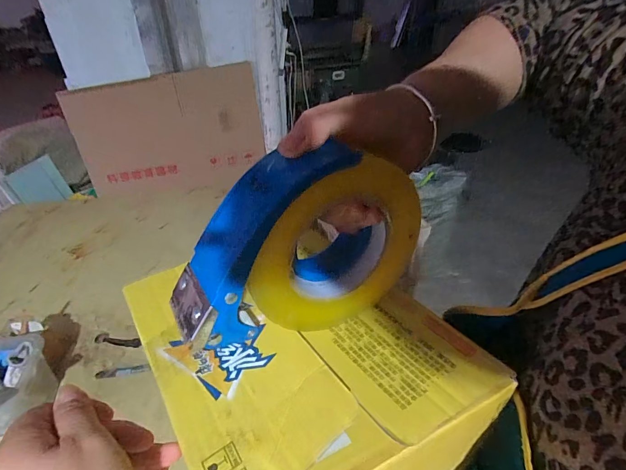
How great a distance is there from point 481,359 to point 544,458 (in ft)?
0.208

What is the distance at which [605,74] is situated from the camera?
0.280 metres

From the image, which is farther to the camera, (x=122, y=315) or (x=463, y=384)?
(x=122, y=315)

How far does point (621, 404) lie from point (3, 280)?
1.501 metres

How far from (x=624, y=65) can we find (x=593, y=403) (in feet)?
0.764

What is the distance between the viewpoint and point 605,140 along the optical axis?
28.1 cm

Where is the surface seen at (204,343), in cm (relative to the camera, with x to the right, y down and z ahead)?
(-7.1, 7.1, 22.2)

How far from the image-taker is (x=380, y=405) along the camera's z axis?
0.228 m

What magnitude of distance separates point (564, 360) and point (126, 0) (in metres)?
2.177

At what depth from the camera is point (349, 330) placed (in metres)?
0.283

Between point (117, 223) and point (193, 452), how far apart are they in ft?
4.246

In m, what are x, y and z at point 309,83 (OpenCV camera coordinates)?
(-0.028, -0.956, 2.262)

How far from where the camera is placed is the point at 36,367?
67.0 cm

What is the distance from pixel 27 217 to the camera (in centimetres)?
130.8

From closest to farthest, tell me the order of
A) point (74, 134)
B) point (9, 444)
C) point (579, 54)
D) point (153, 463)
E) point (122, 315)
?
point (9, 444), point (153, 463), point (579, 54), point (122, 315), point (74, 134)

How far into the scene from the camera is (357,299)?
0.282m

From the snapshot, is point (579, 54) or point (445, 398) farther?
point (579, 54)

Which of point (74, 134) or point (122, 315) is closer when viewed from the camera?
point (122, 315)

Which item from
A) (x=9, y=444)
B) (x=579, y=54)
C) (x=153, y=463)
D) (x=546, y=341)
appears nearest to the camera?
(x=9, y=444)

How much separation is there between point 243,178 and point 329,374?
0.145 meters

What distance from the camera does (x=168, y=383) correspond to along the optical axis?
0.236 meters

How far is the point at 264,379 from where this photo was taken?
234 millimetres

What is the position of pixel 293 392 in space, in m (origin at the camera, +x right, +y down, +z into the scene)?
(-0.013, 0.103, 0.225)
